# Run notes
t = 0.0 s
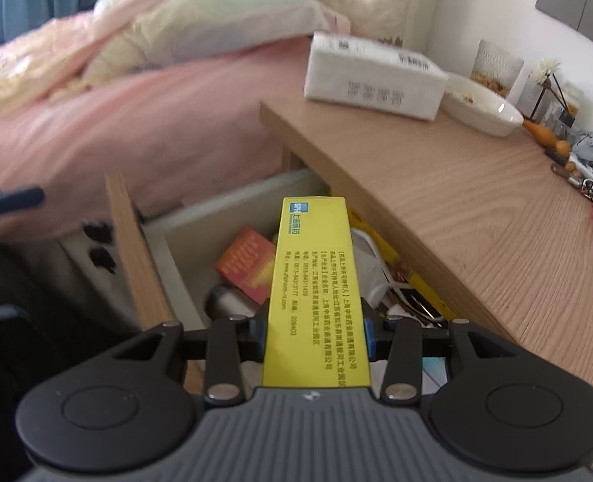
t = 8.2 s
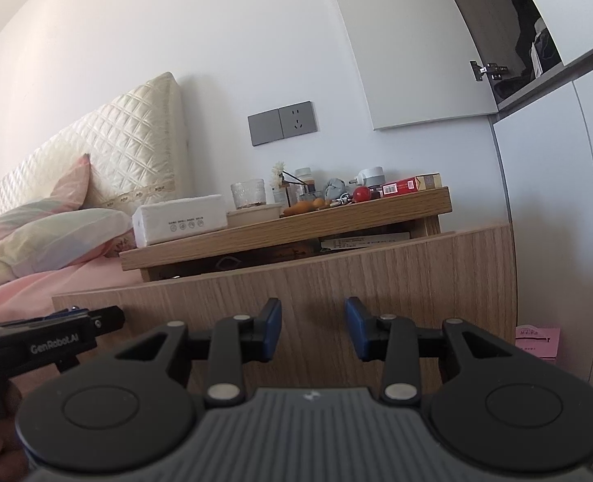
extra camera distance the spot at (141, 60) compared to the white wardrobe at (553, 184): 14.0 inches
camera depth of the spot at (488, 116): 24.7 inches
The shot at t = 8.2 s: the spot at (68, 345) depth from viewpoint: 4.5 inches
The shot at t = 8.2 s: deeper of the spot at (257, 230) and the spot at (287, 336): The spot at (257, 230)
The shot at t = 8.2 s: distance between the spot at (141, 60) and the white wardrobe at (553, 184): 47.0 inches
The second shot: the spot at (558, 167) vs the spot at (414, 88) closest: The spot at (558, 167)
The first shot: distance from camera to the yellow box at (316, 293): 4.7 inches
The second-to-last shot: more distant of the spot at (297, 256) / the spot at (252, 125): The spot at (252, 125)
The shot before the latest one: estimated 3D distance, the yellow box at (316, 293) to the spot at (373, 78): 8.6 inches
